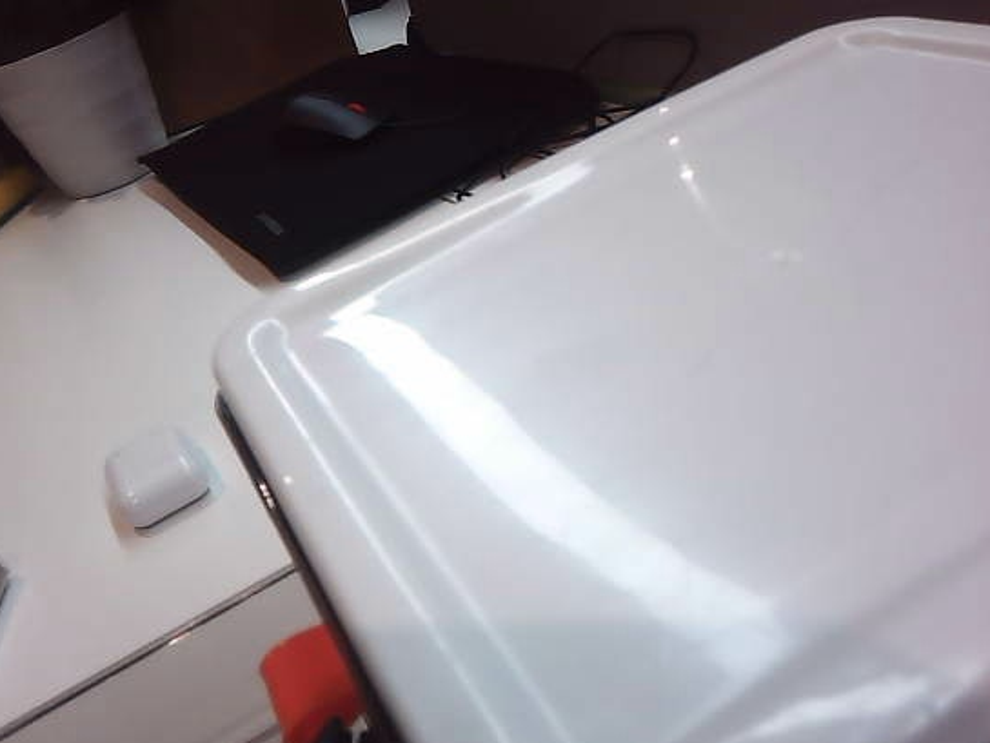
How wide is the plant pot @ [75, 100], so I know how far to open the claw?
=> Approximately 132 mm.
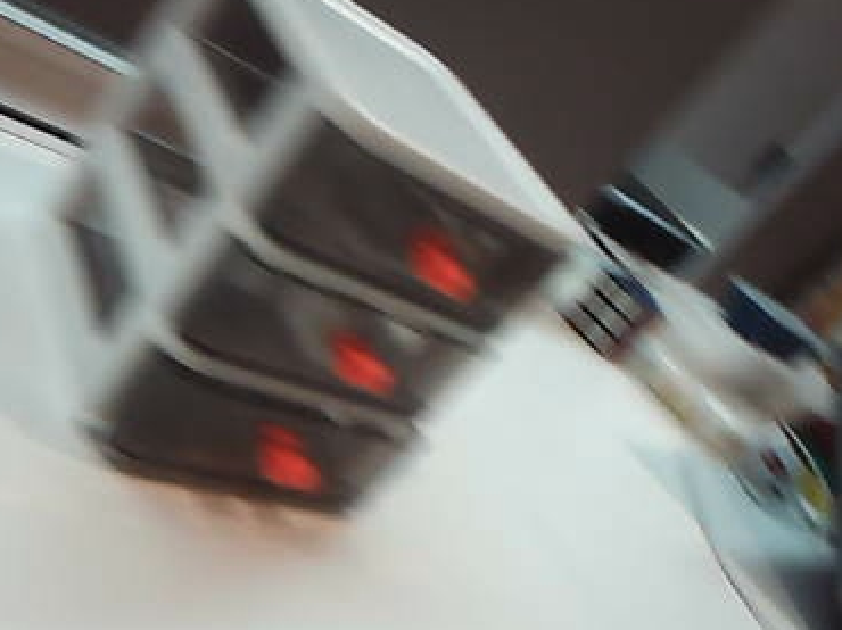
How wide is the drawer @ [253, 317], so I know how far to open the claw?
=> Approximately 38 mm.
